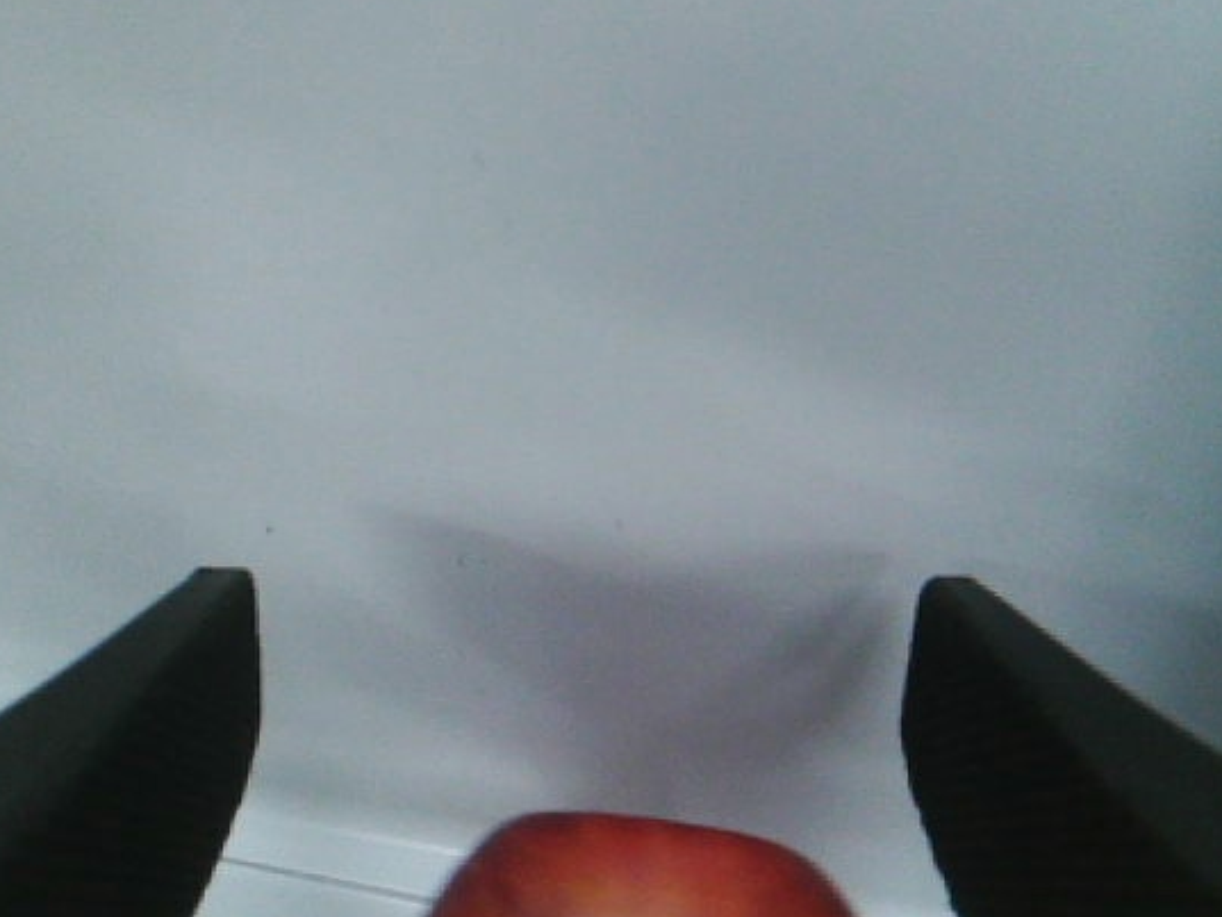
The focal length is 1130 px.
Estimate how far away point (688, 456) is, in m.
0.157
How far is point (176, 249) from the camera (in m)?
0.155
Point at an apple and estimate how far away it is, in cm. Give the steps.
Pixel: (640, 890)
Endpoints: (449, 884), (834, 884)
Apparent size = 834 − 449 = 385 px
Real size ≈ 5.2 cm
Depth = focal length × real size / apparent size = 1130 × 5.2 / 385 = 15.3 cm
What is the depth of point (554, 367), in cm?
15.4
